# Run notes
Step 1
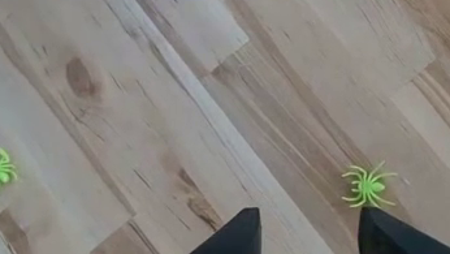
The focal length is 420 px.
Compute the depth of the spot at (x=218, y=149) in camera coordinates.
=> 28.2 cm
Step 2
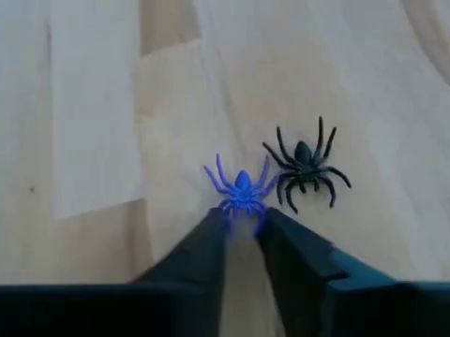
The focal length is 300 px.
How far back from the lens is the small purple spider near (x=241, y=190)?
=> 11.7 cm
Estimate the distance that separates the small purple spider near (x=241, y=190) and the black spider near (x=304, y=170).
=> 2.5 cm
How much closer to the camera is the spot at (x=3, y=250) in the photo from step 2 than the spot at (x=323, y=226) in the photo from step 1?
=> 12.4 cm
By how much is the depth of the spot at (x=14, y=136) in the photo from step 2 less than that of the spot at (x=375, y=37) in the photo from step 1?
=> 11.2 cm
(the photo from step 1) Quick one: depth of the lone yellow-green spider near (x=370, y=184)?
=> 25.4 cm
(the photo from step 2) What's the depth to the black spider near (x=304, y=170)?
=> 11.4 cm
